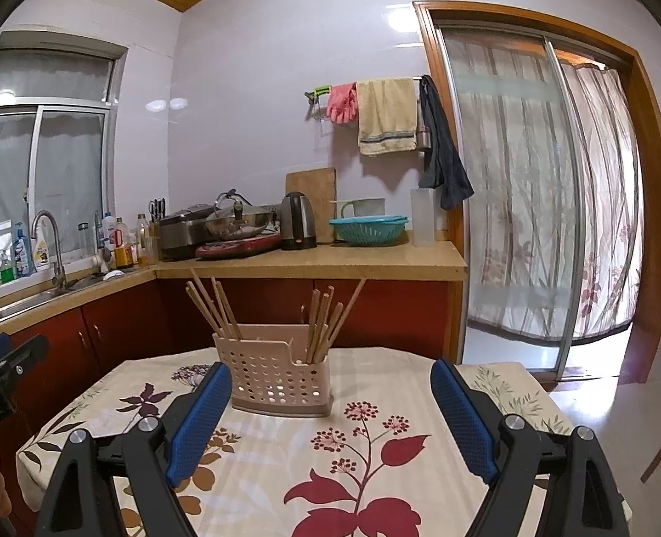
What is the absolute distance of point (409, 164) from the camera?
1.159 m

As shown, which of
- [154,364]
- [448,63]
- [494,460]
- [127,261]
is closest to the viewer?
[494,460]

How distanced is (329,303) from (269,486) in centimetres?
25.8

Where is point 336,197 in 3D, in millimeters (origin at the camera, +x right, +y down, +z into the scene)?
(25, -326, 1270)

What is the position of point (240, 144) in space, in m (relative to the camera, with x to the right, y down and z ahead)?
(-0.497, -0.705, 1.416)

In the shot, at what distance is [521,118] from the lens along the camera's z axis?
3.540 feet

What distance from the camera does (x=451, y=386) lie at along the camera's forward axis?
0.310ft

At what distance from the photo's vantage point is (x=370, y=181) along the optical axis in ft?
4.047

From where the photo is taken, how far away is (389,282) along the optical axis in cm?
71.3

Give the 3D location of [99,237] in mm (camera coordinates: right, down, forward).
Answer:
(-1235, -195, 1133)

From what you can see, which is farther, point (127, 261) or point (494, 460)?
point (127, 261)

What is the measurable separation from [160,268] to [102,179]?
0.945 metres

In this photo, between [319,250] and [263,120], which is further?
[263,120]

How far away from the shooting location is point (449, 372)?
0.101m

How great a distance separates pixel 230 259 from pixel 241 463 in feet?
2.623

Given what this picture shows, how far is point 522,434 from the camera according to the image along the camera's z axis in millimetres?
61

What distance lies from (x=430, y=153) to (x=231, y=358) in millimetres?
1042

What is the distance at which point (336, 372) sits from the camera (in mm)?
566

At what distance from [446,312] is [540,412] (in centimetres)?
37.4

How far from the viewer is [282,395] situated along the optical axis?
423mm

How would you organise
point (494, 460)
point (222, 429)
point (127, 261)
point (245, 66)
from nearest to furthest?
point (494, 460) → point (222, 429) → point (127, 261) → point (245, 66)

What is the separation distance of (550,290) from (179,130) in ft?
8.065

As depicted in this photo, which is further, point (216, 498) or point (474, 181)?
point (474, 181)
